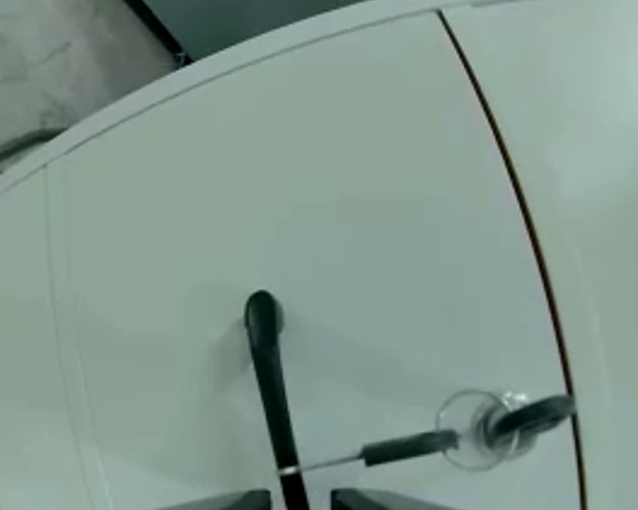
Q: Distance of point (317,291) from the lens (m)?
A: About 0.113 metres from the camera.
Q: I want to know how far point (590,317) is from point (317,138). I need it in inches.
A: ~4.1 inches
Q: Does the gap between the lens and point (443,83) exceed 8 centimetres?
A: Yes
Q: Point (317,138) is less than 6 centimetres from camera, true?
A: No
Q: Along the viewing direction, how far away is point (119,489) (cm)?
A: Looks like 11.0 centimetres.
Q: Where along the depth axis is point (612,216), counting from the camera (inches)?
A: Somewhere near 4.0 inches.
